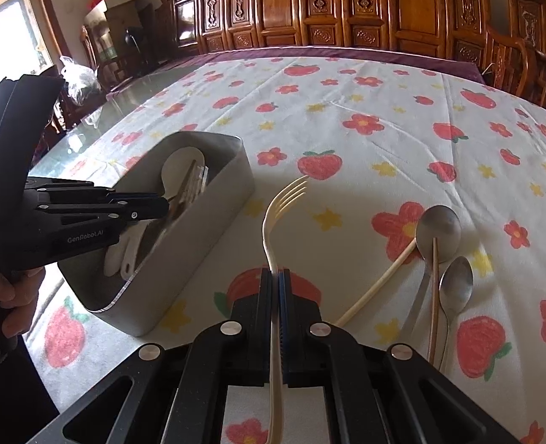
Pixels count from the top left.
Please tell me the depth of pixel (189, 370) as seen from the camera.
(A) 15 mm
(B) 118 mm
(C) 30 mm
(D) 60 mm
D
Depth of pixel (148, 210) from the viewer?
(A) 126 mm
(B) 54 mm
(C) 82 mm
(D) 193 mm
D
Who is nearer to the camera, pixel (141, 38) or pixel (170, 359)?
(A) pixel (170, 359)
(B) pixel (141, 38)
A
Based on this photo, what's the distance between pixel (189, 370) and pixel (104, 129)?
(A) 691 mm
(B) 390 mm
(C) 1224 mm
A
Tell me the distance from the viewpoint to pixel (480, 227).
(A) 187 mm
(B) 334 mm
A
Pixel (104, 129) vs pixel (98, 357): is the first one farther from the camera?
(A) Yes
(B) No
A
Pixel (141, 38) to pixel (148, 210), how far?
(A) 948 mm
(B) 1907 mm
B
